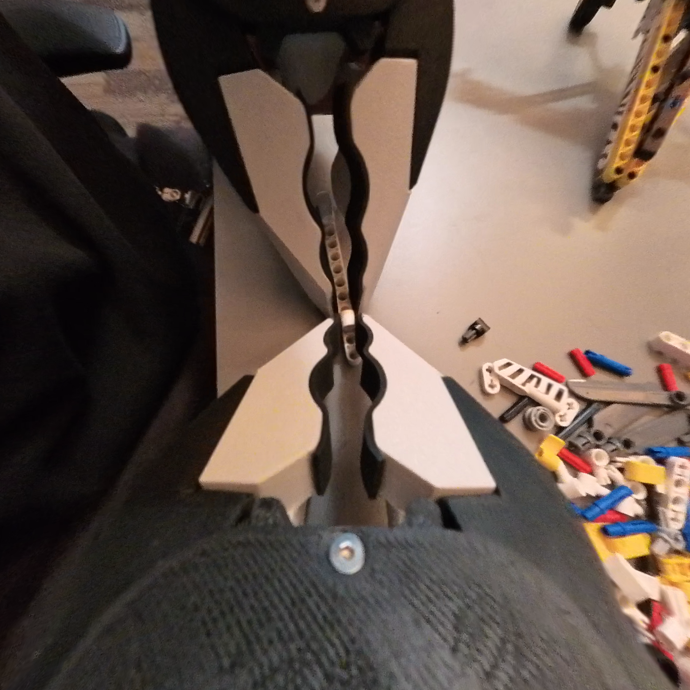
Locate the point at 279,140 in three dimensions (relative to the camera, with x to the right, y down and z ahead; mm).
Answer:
(-22, -71, 106)

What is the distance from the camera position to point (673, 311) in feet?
0.57

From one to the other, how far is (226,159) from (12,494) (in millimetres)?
185

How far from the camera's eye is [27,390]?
14.6 cm

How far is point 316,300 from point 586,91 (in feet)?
0.87

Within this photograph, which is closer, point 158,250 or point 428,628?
point 428,628

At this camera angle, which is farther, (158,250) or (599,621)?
(158,250)

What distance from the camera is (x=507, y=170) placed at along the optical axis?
0.20 metres

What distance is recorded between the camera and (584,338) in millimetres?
166

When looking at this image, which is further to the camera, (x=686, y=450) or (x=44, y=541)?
(x=44, y=541)

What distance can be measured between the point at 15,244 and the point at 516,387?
247 millimetres

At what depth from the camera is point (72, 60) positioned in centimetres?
27.1

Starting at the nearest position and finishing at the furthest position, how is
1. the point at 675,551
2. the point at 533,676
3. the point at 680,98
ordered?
1. the point at 533,676
2. the point at 675,551
3. the point at 680,98

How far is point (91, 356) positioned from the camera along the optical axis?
0.17 metres

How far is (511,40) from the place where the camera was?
23.5 cm

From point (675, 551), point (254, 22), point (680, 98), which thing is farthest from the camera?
point (680, 98)

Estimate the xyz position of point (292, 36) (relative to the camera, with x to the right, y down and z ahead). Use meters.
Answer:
(-0.017, -0.104, 0.103)

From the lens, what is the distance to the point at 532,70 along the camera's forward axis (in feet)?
0.74

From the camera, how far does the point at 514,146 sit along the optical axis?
20.4cm

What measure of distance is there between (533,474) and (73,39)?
0.45 meters

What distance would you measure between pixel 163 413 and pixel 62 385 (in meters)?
0.06

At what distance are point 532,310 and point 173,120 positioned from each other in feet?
4.67

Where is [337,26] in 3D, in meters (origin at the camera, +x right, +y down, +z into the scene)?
(-0.002, -0.100, 0.095)
